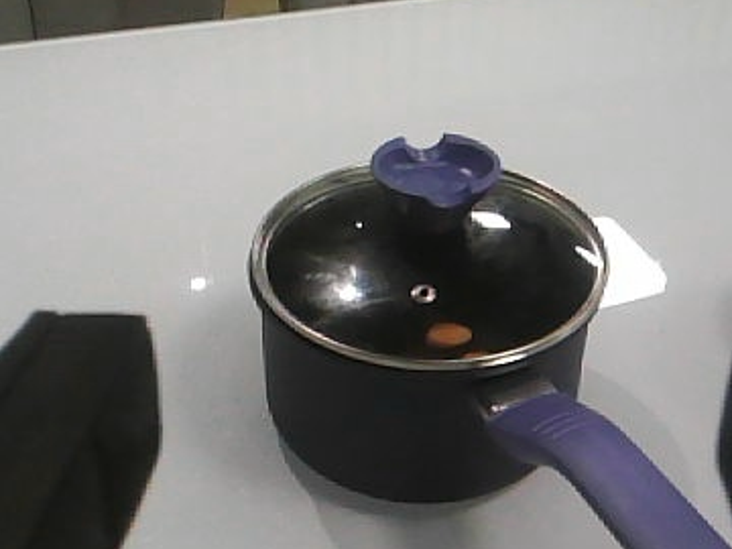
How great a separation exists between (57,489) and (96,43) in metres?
0.868

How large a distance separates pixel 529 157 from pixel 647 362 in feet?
0.769

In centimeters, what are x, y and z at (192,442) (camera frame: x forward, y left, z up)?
(50.6, 8.3, -8.0)

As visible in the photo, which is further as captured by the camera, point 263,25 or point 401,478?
point 263,25

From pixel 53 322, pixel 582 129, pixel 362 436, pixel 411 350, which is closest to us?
pixel 53 322

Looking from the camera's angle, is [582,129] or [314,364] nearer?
[314,364]

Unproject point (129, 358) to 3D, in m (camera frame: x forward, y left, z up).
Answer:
(0.106, 0.024, -0.008)

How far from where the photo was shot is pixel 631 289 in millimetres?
602

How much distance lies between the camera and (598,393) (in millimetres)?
529

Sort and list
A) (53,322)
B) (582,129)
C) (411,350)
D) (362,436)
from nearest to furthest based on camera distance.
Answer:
(53,322) → (411,350) → (362,436) → (582,129)

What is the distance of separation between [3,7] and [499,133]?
32.69 inches

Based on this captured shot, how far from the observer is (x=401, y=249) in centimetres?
47.0

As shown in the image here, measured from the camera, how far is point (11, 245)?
2.114 feet

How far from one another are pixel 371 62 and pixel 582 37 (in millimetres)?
211

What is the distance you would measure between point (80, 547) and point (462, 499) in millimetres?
388

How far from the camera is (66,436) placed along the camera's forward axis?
9.3 cm

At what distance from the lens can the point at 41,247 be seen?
0.642 metres

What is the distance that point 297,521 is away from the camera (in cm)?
46.6

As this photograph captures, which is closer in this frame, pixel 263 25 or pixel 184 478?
pixel 184 478

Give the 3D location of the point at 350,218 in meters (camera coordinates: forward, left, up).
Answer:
(0.502, 0.008, 0.028)

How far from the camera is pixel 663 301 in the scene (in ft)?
1.936

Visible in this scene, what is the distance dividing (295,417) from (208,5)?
933mm

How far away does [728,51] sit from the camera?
0.891 meters
